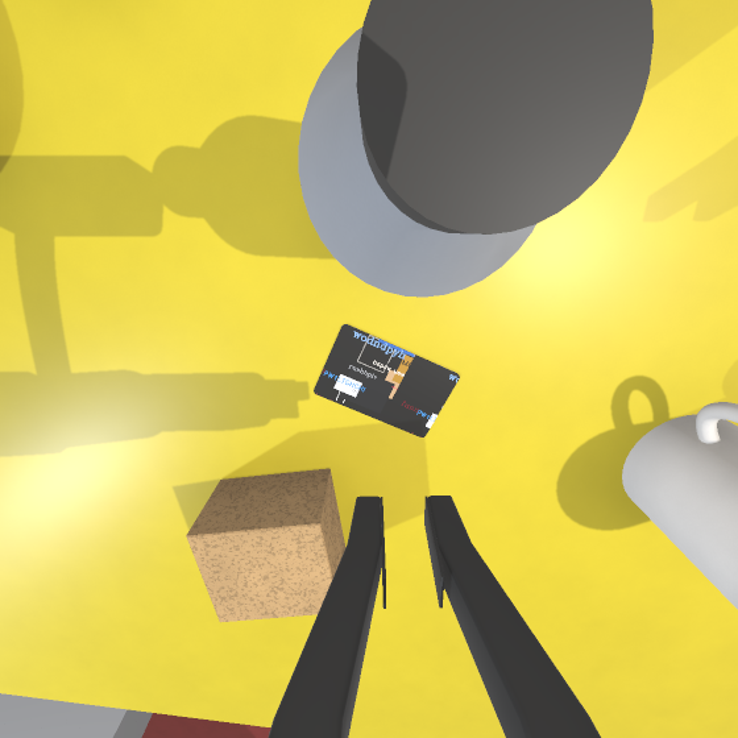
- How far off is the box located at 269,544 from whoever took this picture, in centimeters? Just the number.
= 22.6
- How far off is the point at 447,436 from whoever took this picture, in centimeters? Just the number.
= 26.2
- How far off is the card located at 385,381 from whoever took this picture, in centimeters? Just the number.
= 24.6
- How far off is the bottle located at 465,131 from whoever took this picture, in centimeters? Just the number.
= 3.9
